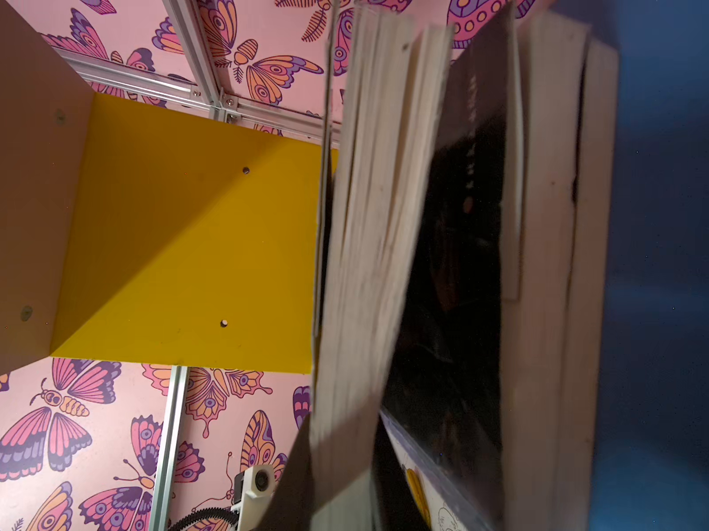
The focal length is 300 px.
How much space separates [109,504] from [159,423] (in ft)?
0.548

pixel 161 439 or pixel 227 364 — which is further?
pixel 161 439

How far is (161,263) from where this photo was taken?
24.1 cm

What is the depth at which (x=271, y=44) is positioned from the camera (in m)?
0.443

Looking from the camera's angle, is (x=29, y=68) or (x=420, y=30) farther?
(x=29, y=68)

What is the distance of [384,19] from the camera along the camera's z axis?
64 millimetres

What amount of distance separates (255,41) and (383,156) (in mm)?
500

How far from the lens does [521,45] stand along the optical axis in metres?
0.080

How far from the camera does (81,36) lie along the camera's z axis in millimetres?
462

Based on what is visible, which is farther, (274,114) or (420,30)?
(274,114)

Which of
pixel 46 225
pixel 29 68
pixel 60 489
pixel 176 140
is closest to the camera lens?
pixel 29 68

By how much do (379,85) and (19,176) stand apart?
234 millimetres

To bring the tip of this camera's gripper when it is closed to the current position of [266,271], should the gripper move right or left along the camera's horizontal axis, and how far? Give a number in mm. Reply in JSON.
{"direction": "left", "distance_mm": 73}

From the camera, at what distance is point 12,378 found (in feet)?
1.756

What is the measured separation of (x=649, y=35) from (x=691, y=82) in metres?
0.018

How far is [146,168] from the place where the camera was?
23.9 cm

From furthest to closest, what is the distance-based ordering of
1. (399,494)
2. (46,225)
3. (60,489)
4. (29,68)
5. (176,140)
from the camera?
1. (60,489)
2. (176,140)
3. (46,225)
4. (29,68)
5. (399,494)

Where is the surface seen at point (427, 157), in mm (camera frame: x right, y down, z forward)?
(17, -23, 70)

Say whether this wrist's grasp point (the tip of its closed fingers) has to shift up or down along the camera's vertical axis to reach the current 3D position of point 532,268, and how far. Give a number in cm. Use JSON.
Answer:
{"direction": "up", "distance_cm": 4.8}

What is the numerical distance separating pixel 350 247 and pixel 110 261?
0.252 meters

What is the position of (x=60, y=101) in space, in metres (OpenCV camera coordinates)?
(-0.204, -0.106, 0.193)

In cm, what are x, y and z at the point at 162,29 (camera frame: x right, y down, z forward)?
(-29.8, -34.3, 43.9)

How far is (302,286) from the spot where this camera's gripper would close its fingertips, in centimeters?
18.8

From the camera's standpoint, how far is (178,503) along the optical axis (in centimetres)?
6.2

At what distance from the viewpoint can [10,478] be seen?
21.08 inches

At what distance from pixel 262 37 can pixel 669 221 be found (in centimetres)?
51.7

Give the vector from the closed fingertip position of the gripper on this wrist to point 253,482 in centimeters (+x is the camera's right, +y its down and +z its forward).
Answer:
(-11.8, 19.9, 26.8)
